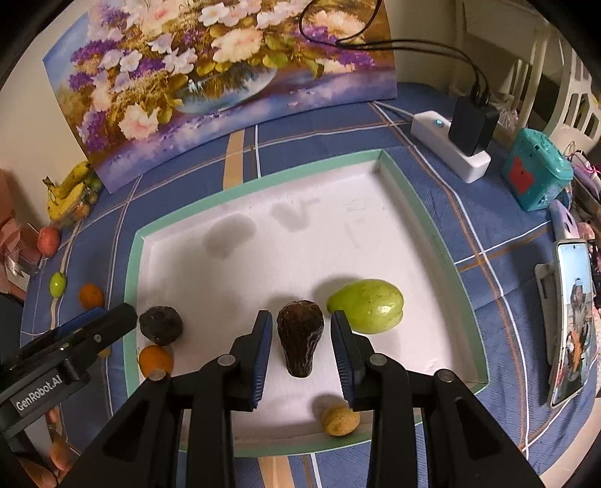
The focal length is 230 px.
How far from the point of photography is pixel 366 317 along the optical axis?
0.454 feet

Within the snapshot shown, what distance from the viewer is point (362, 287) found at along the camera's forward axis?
0.146 meters

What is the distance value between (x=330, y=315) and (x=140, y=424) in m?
0.149

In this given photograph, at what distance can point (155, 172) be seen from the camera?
0.328 m

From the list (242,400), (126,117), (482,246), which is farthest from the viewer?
(126,117)

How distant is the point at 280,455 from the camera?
0.109 meters

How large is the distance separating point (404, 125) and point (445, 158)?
0.289 feet

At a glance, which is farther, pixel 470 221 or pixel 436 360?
pixel 470 221

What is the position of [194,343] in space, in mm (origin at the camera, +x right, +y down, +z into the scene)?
(-95, 77, 183)

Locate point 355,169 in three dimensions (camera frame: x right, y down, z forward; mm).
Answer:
(58, -91, 221)

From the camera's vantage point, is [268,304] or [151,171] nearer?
[268,304]

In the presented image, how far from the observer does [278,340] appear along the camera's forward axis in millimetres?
174

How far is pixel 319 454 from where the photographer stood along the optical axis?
0.128m

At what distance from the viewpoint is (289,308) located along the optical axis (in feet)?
0.496

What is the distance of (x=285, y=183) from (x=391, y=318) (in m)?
0.160

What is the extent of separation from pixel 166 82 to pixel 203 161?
0.159 meters

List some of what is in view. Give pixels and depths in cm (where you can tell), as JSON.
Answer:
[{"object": "phone", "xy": [570, 322]}, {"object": "small yellowish fruit", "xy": [340, 420], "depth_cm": 12.0}, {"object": "charger", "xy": [473, 127], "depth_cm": 16.1}, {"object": "green fruit", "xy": [366, 305], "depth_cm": 13.8}, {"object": "teal box", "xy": [537, 176]}]

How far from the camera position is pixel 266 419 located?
0.481 ft
